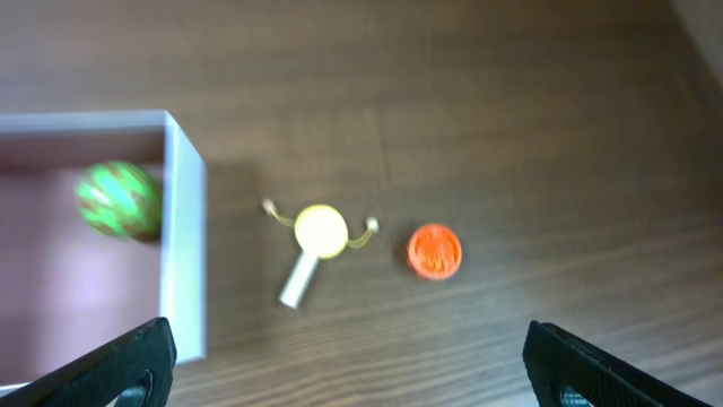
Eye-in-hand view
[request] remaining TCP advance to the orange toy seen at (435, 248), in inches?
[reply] 9.1
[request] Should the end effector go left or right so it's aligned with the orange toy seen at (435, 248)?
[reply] right
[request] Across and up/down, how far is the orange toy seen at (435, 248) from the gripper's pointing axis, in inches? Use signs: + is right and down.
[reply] 2.9, 4.5
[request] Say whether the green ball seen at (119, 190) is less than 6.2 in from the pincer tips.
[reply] No
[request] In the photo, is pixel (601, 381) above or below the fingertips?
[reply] Below
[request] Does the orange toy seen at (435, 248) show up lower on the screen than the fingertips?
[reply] No
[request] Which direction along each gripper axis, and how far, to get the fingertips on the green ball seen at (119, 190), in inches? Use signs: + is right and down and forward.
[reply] -7.7, 1.7, 7.9
